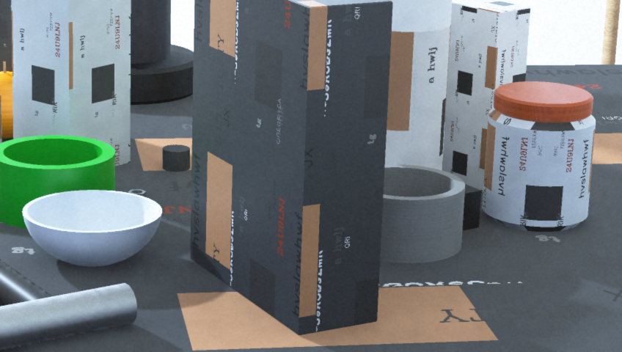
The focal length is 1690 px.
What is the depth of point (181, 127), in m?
1.569
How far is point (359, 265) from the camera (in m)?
1.097
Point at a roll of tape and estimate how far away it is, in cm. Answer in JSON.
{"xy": [50, 179], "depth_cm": 126.1}
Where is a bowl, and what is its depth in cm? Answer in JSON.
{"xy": [92, 218], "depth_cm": 125.3}
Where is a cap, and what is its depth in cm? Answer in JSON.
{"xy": [176, 158], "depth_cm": 142.8}
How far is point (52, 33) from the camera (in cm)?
137.3
